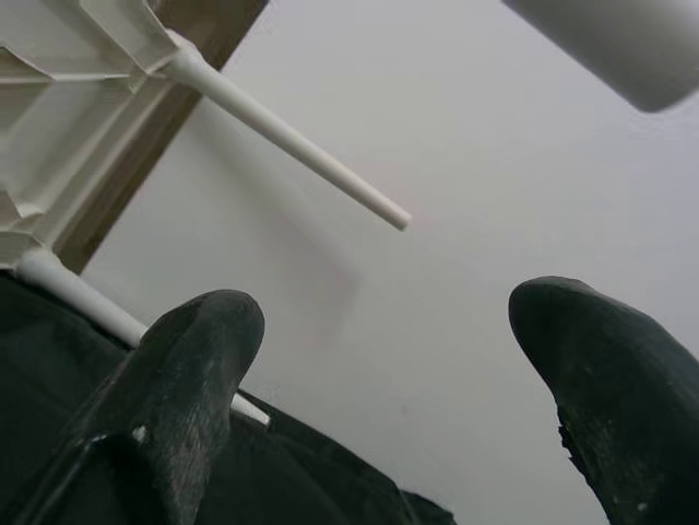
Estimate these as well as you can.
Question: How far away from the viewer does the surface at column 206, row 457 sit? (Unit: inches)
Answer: Its depth is about 2.8 in.

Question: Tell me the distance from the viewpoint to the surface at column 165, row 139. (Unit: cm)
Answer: About 64.9 cm from the camera.

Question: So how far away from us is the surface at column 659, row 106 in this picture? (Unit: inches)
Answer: 6.4 in, roughly.

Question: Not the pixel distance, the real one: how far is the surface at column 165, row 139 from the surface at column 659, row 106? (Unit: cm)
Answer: roughly 62.9 cm

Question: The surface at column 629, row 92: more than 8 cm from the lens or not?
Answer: Yes.

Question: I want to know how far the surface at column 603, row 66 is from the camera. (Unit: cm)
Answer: Approximately 16.1 cm.

